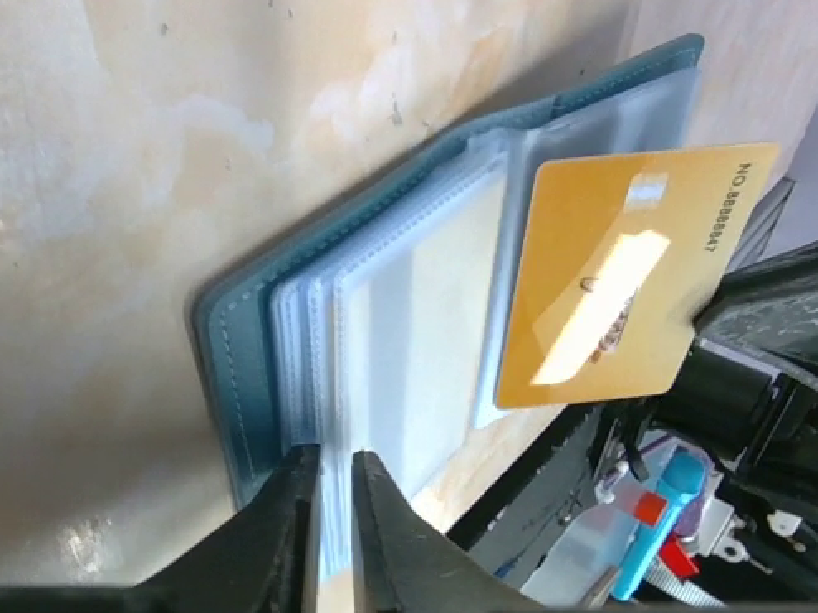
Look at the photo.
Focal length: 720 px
Query: If the camera turned toward the teal card holder at <245, 352> and badly overshot, from which edge of the view would the teal card holder at <245, 352> leave, right or left?
Result: right
Query: Would cropping away the right half of the photo leave the part of the teal card holder at <245, 352> in it?
Result: yes
